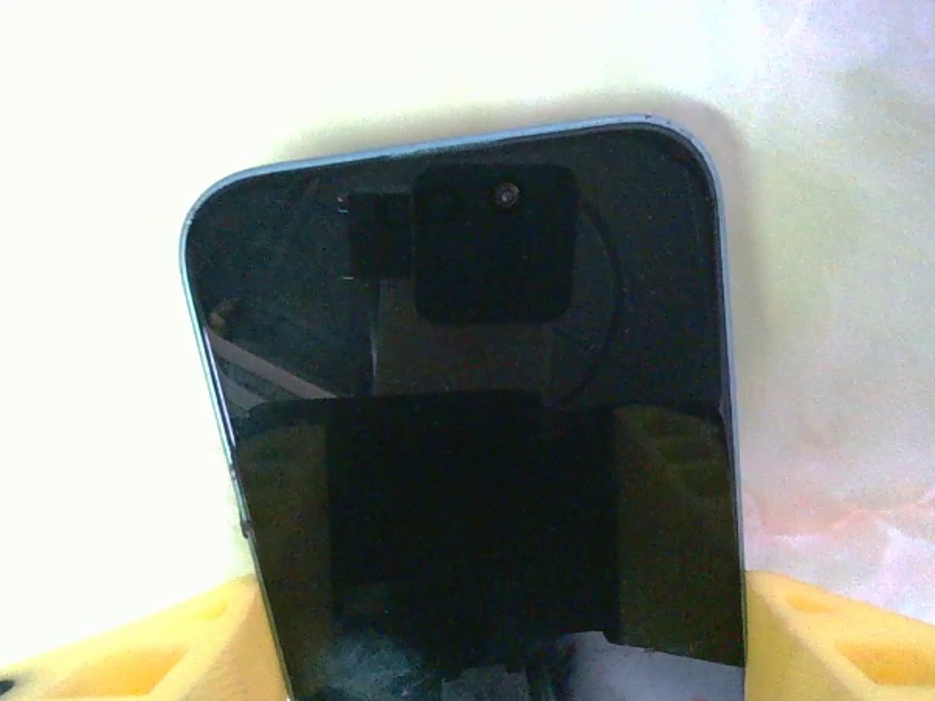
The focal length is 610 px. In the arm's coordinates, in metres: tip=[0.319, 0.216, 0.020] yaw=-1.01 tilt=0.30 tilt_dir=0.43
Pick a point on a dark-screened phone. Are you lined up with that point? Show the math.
Dark-screened phone: at (465, 435)
Spot straight below the gripper: (511, 609)
Gap right in the picture ≈ -0.007 m
Gap up in the picture ≈ 0.029 m
Picture right, in the arm's axes = (cos(yaw), sin(yaw)) = (cos(-1.01), sin(-1.01)) = (0.532, -0.847)
Picture up, in the arm's axes = (-sin(yaw), cos(yaw)) = (0.847, 0.532)
Move = gap right × picture right + gap up × picture up = -0.007 × (0.532, -0.847) + 0.029 × (0.847, 0.532) = (0.021, 0.021) m
Target = tip + move = (0.319, 0.216) + (0.021, 0.021) = (0.340, 0.237) m
Length of the move = √(0.021² + 0.021²) = 0.030 m
Lined up (within 0.02 m)? 0.030 ≥ 0.02, so no
